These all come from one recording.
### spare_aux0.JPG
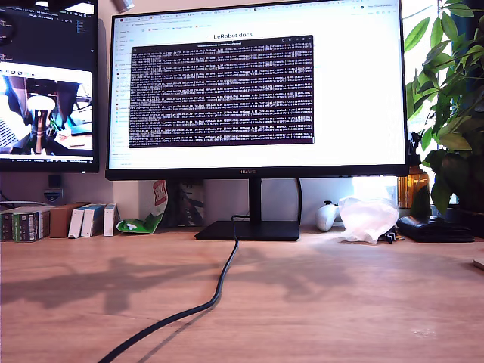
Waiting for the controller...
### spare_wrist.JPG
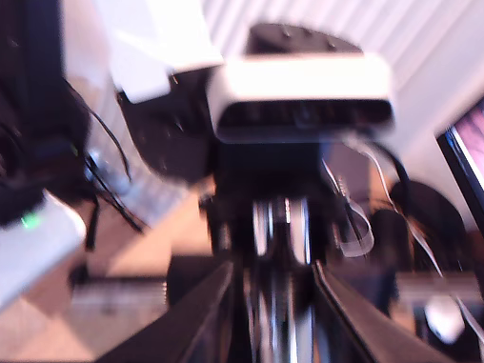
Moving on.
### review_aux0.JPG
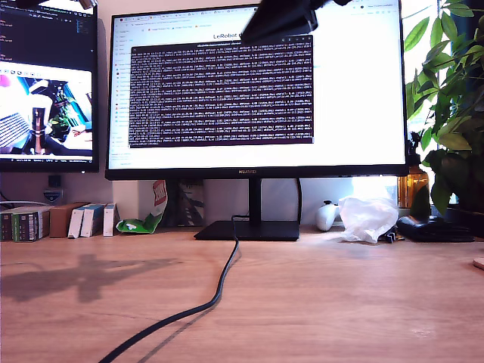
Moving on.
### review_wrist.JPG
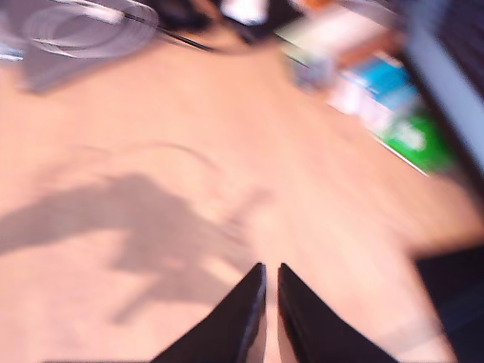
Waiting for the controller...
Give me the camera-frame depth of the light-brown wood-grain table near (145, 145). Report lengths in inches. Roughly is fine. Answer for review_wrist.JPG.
about 23 inches
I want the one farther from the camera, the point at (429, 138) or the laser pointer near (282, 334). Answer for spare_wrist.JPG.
the point at (429, 138)
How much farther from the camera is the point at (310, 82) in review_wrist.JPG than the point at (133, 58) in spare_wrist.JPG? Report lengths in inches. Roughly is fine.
12 inches
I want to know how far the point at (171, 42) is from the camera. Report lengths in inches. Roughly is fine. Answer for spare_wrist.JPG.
about 11 inches
